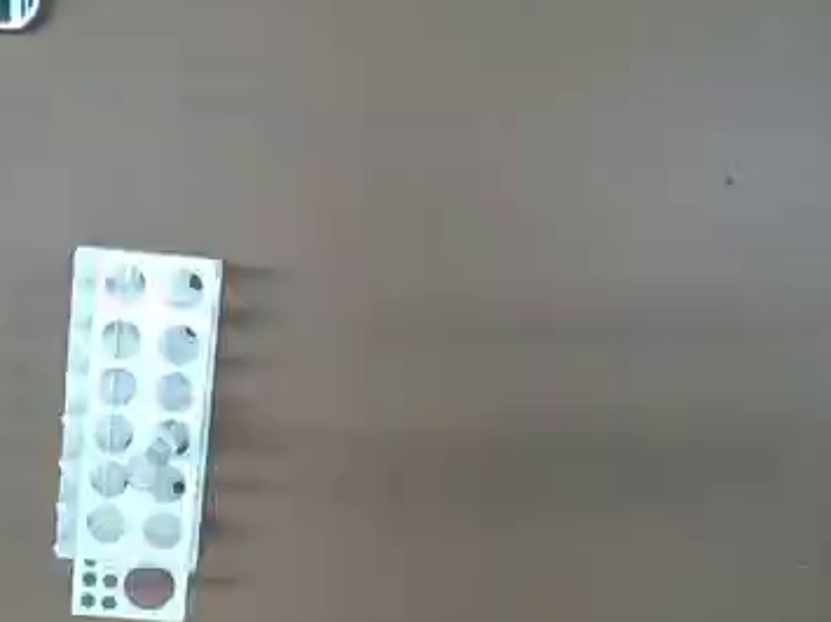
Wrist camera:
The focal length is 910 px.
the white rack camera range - 0.538 metres
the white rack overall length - 0.222 metres
